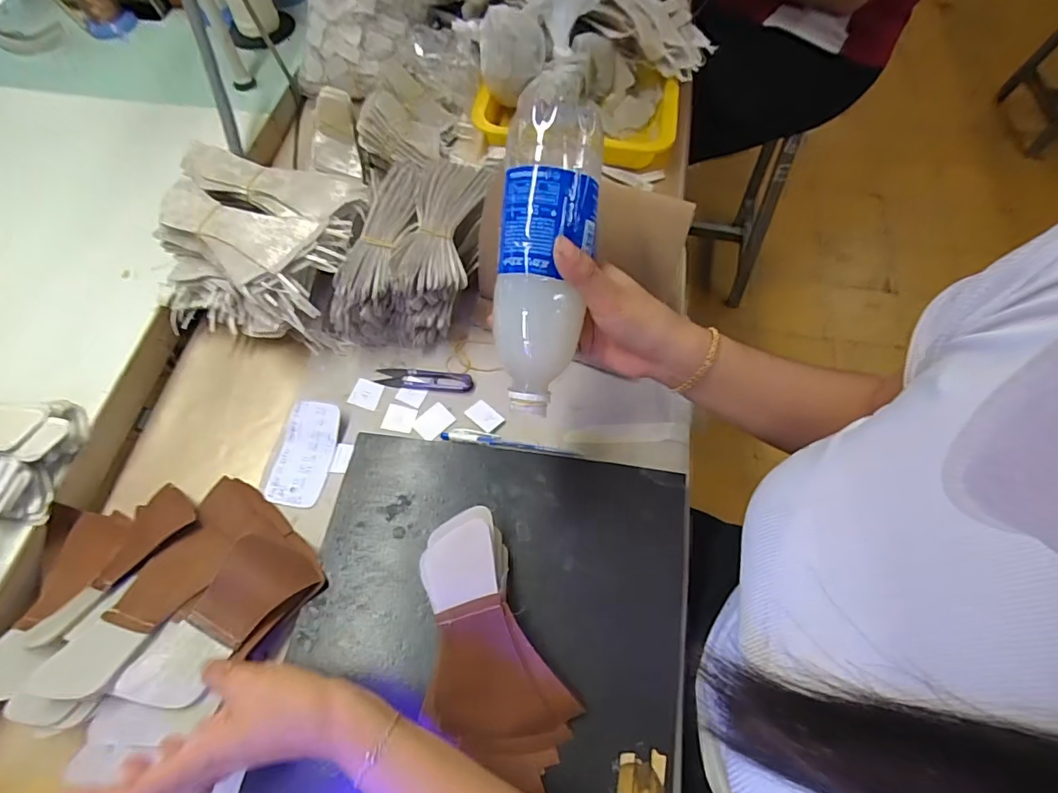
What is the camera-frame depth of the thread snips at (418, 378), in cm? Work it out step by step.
Edges: (374, 375), (474, 384)
True span parallel to the image plane ~ 10.2 cm
Span in pixels = sqrt((474 - 374)**2 + (384 - 375)**2) = 100 px
Focal length ~ 520 px
Depth = focal length * true span / span in pixels = 520 * 10.2 / 100 = 53.0 cm
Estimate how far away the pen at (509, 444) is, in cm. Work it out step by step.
Edges: (441, 432), (576, 453)
True span parallel to the image plane ~ 13.1 cm
Span in pixels = sqrt((576 - 441)**2 + (453 - 432)**2) = 137 px
Depth = focal length * true span / span in pixels = 520 * 13.1 / 137 = 49.7 cm
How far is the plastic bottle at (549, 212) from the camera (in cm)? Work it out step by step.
Edges: (562, 65), (531, 413)
True span parallel to the image plane ~ 24.6 cm
Span in pixels = sqrt((562 - 531)**2 + (413 - 65)**2) = 349 px
Depth = focal length * true span / span in pixels = 520 * 24.6 / 349 = 36.7 cm
